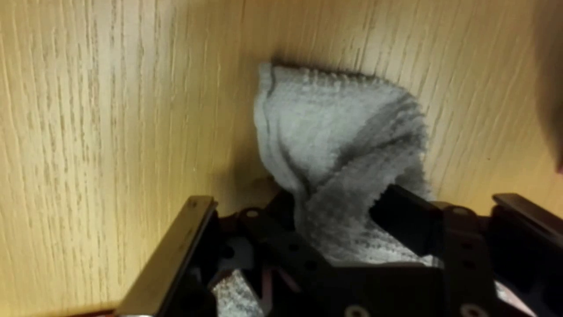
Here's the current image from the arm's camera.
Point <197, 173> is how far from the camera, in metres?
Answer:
Approx. 0.159 m
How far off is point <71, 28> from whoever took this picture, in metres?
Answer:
Approx. 0.133 m
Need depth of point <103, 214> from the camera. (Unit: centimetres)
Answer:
Approx. 16.3 cm
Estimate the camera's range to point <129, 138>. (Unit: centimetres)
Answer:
Approx. 15.0 cm
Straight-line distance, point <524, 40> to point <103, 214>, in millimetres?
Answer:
Approx. 220 mm
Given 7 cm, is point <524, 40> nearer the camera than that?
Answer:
No
